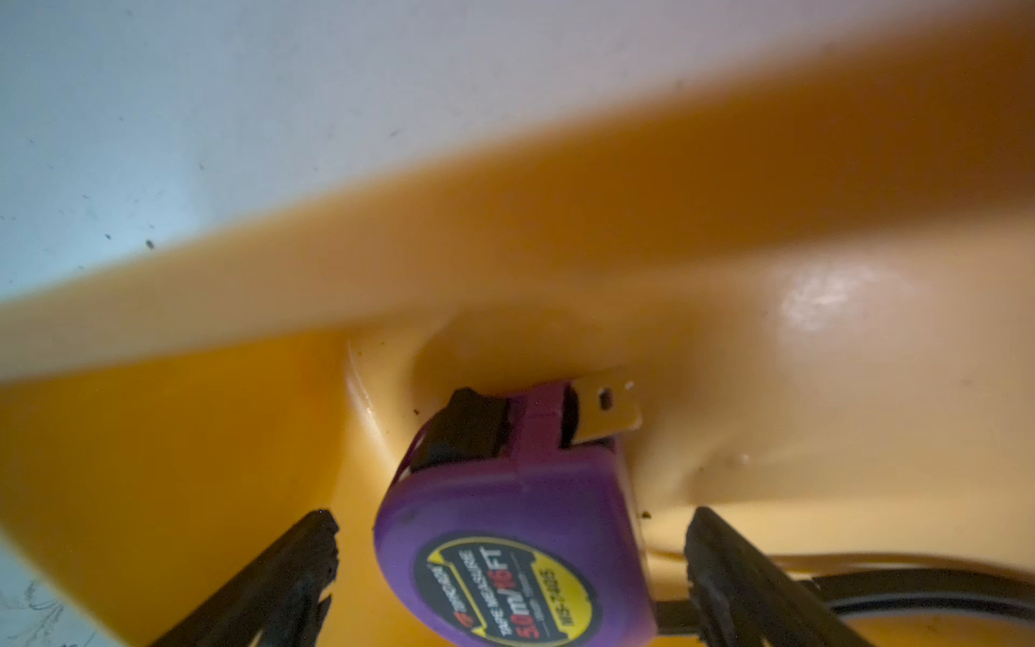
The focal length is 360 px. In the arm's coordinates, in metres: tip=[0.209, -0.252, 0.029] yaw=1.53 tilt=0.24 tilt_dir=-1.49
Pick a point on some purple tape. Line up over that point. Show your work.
Purple tape: at (505, 583)
Going straight down, the gripper lands at: (512, 524)
Error right in the image ≈ 0.001 m
Error up in the image ≈ 0.001 m
Image right, in the arm's axes = (cos(yaw), sin(yaw)) = (cos(1.53), sin(1.53)) = (0.041, 0.999)
Image up, in the arm's axes = (-sin(yaw), cos(yaw)) = (-0.999, 0.041)
Move = error right · image right + error up · image up = 0.001 · (0.041, 0.999) + 0.001 · (-0.999, 0.041) = (-0.001, 0.001) m
Goal = tip + move = (0.209, -0.252) + (-0.001, 0.001) = (0.208, -0.251) m
Distance to move = √((-0.001)² + 0.001²) = 0.001 m
Already lined up (within 0.02 m)? 0.001 < 0.02, so yes
